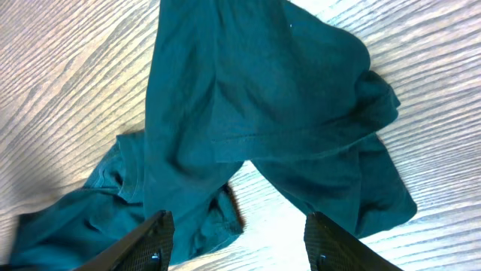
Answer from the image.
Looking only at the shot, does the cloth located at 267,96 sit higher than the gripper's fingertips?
Yes

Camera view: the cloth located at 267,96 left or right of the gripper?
Right

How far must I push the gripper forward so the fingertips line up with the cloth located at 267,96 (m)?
0.140 m

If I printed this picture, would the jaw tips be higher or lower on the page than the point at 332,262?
Higher

